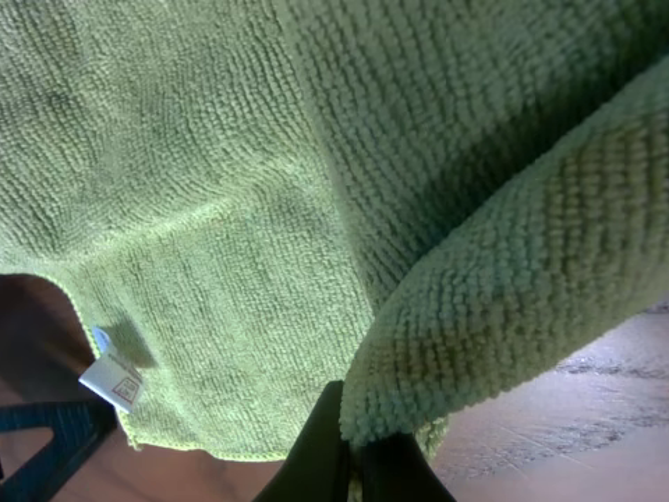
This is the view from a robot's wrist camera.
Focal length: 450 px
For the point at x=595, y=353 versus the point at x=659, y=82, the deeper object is the point at x=595, y=353.
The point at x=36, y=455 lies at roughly 188 millimetres from the camera.
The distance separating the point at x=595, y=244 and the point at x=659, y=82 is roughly 25 millimetres.
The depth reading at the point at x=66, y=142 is 130 millimetres.
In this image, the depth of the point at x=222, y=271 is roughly 130 millimetres.
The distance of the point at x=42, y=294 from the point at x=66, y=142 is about 96 millimetres.
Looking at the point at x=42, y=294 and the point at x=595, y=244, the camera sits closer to the point at x=595, y=244.
